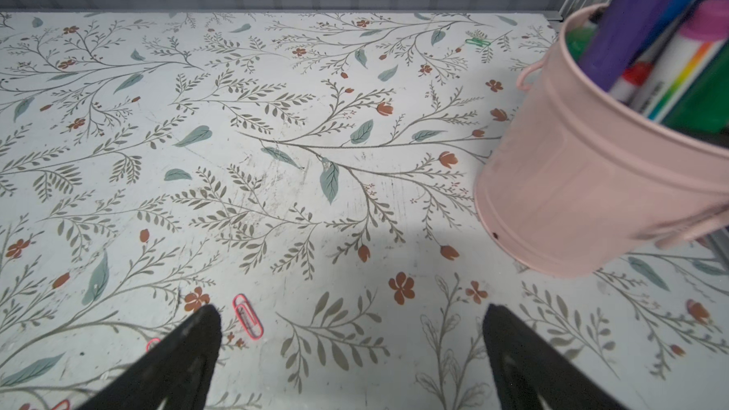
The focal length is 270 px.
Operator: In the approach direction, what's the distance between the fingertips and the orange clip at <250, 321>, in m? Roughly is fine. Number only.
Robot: 0.04
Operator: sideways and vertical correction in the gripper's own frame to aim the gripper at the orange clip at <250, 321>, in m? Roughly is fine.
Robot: left 0.06, down 0.06
